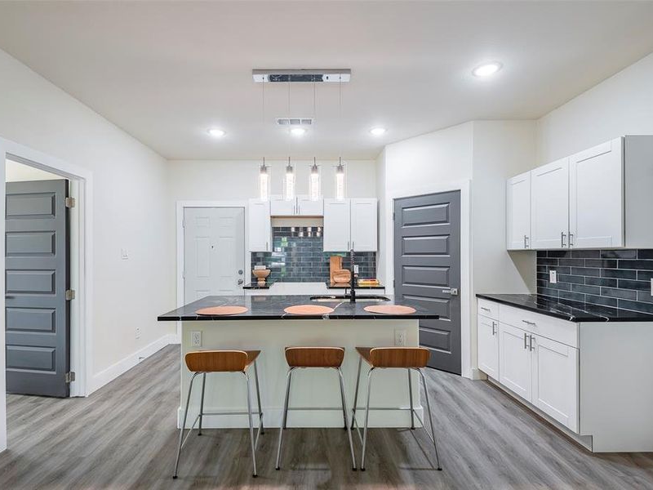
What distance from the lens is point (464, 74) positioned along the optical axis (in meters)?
2.71

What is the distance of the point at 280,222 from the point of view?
5115 mm

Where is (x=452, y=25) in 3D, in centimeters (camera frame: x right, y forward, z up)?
(78, 211, 135)

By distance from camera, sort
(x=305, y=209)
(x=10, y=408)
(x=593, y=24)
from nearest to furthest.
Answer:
(x=593, y=24) → (x=10, y=408) → (x=305, y=209)

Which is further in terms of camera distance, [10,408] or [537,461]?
[10,408]

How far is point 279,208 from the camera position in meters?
4.84

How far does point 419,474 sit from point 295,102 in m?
3.08

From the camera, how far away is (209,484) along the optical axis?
2.01 meters

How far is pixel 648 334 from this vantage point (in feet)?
7.79

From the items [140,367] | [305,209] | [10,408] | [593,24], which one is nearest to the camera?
[593,24]

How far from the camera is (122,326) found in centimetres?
380

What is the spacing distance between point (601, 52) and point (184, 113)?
3.50 m

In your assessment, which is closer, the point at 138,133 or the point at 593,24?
the point at 593,24

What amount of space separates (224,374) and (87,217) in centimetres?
208

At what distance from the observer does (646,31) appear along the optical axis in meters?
2.22

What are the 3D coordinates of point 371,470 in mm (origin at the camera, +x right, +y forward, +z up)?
(284, 2148, -1422)

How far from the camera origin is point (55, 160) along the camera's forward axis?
2.82m

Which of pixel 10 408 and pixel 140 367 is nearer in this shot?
pixel 10 408

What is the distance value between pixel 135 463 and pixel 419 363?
1974mm

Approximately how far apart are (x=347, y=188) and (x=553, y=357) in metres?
3.42

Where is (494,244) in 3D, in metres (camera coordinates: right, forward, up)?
(1.79, 3.68, 0.01)

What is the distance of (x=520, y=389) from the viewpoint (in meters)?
2.96

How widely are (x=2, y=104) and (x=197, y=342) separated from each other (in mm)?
2175
